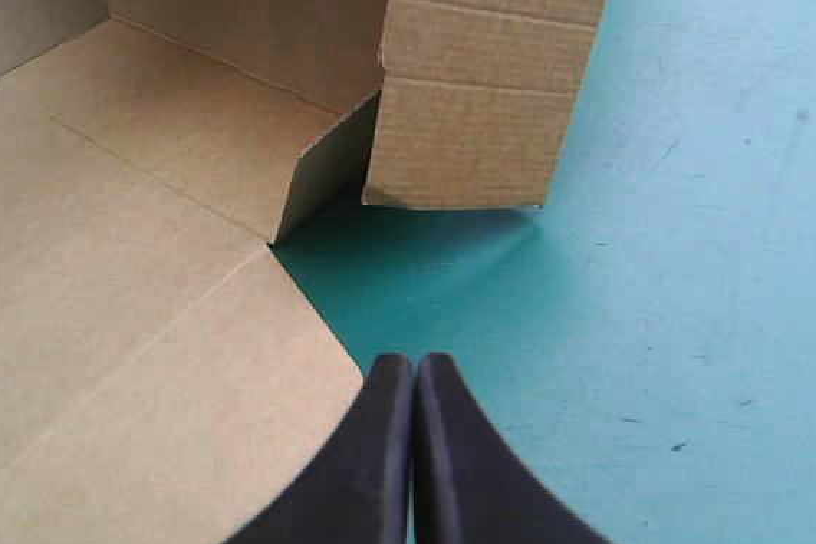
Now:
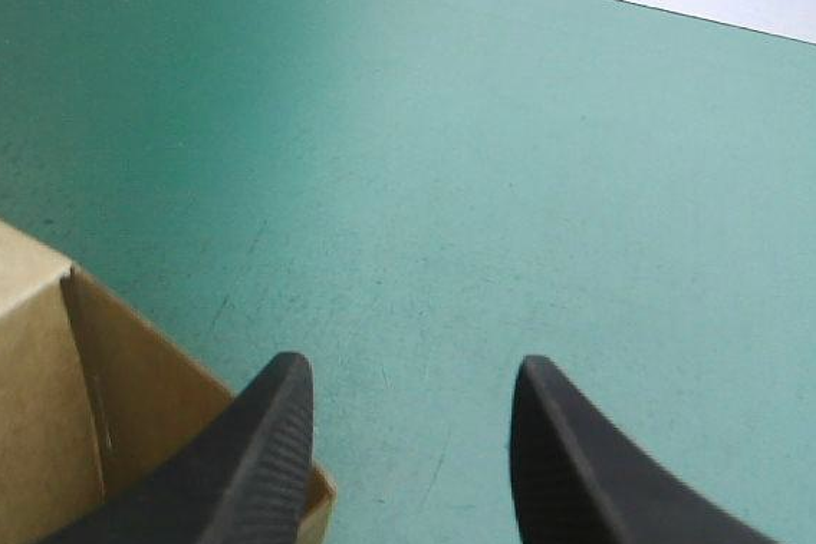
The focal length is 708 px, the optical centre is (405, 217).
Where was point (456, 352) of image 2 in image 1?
[696, 82]
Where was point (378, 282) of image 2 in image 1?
[619, 37]
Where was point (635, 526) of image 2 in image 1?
on the gripper
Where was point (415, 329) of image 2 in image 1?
[654, 66]
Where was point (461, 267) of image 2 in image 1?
[706, 31]
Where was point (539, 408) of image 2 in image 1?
on the gripper
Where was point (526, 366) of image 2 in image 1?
on the gripper
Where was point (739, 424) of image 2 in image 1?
out of view
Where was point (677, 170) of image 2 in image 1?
out of view
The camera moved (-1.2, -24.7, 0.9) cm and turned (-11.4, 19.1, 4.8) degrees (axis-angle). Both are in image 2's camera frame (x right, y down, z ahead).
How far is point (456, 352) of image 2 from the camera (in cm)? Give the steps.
Same point in image 1: (696, 82)
Lens distortion: small
Without the rotation = (696, 82) rotated by (11.4, -19.1, -4.8) degrees = (436, -71)
Disparity in y = -71 - 352 = -423 px
Pixels from centre = -71 - 217 = -288 px
Depth = (focal length · move down - pixels from centre · move ahead) / disparity = (708 · (-24.7) - (-288) · 0.9) / (-423) = (-17487.6 - (-259.2)) / (-423) = -17228.4 / (-423) = 40.7 cm
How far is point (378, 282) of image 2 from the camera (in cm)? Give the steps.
Same point in image 1: (619, 37)
Lens distortion: small
Without the rotation = (619, 37) rotated by (11.4, -19.1, -4.8) degrees = (361, -121)
Disparity in y = -121 - 282 = -403 px
Pixels from centre = -121 - 217 = -338 px
Depth = (focal length · move down - pixels from centre · move ahead) / disparity = (708 · (-24.7) - (-338) · 0.9) / (-403) = (-17487.6 - (-304.2)) / (-403) = -17183.4 / (-403) = 42.6 cm
